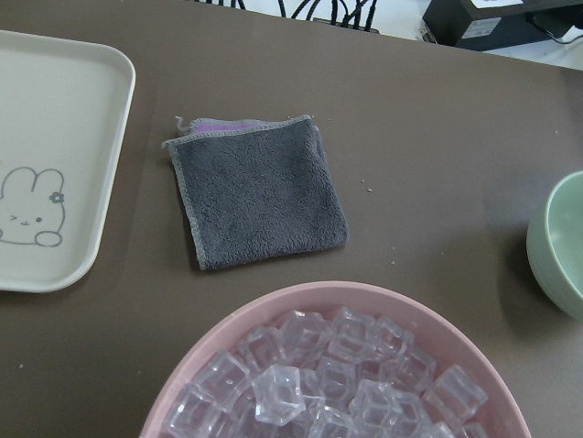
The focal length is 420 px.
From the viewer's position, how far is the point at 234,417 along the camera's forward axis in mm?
229

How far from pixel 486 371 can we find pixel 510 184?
23.3 centimetres

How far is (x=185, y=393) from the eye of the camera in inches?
8.38

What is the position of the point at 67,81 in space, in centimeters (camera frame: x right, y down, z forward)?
(-19.3, -11.9, 36.4)

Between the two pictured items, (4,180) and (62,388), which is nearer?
(62,388)

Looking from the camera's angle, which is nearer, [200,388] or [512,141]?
[200,388]

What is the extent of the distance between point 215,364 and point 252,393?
0.089ft

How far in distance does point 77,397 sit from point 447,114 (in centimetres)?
39.8

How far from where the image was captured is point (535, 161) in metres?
0.420

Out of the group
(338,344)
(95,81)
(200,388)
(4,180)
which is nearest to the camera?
(200,388)

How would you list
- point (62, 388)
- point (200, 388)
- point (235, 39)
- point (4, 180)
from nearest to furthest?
point (200, 388) → point (62, 388) → point (4, 180) → point (235, 39)

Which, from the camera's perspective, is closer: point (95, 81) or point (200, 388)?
point (200, 388)

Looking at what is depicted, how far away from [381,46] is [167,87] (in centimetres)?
22.5

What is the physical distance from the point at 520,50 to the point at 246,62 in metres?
0.464

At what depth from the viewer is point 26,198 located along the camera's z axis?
319 millimetres

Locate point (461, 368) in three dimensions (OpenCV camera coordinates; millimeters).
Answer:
(96, 85, 239)

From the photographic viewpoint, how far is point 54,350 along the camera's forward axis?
0.284 m

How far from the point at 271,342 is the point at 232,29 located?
0.317 metres

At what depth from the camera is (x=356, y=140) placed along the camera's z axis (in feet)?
1.291

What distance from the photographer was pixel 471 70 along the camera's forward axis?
0.455 metres

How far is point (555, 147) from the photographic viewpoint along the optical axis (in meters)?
0.432

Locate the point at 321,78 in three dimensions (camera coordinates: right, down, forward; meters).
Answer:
(0.030, -0.138, 0.415)

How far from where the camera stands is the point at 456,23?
573mm
